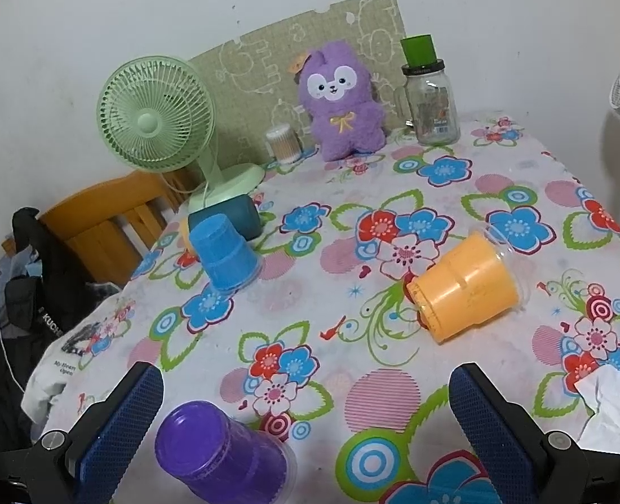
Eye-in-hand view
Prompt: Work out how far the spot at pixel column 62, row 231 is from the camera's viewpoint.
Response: I'd estimate 91.1 centimeters.

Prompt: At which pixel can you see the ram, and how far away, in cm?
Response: The camera can't see the ram from here.

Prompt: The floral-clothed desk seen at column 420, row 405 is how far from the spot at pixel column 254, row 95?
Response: That's roughly 65.8 centimeters.

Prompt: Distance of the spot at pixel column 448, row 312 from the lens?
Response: That's 23.5 centimeters.

